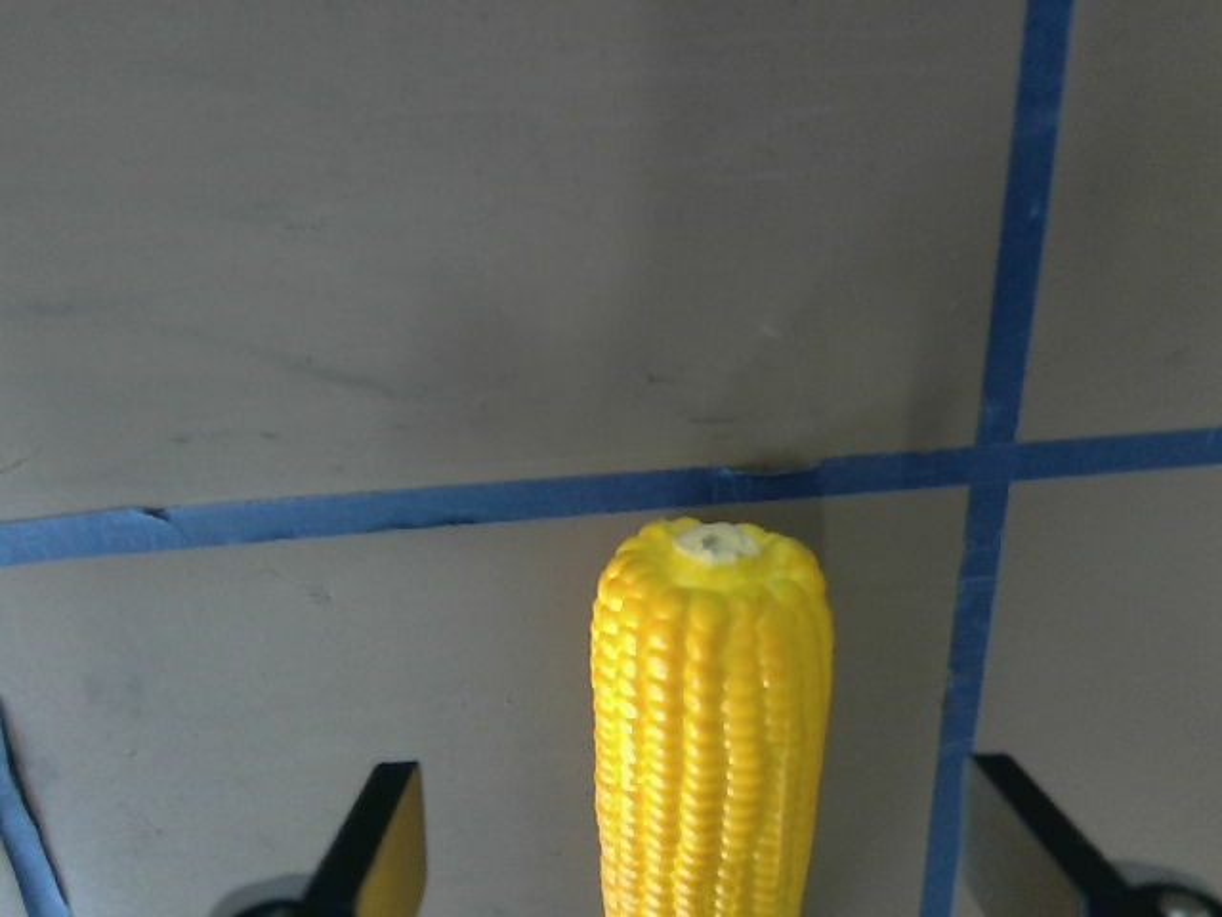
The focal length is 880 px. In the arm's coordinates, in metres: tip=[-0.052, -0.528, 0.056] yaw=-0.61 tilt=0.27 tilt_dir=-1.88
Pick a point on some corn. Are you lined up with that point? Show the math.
Corn: pixel (711, 726)
Spot straight below the gripper: (674, 734)
Error right in the image ≈ 0.007 m
Error up in the image ≈ 0.002 m
Image right, in the arm's axes = (cos(yaw), sin(yaw)) = (cos(-0.61), sin(-0.61)) = (0.820, -0.573)
Image up, in the arm's axes = (-sin(yaw), cos(yaw)) = (0.573, 0.820)
Move = error right × image right + error up × image up = 0.007 × (0.820, -0.573) + 0.002 × (0.573, 0.820) = (0.007, -0.002) m
Target = tip + move = (-0.052, -0.528) + (0.007, -0.002) = (-0.045, -0.530) m
Distance to move = √(0.007² + (-0.002)²) = 0.007 m
Lined up (within 0.02 m)? 0.007 < 0.02, so yes
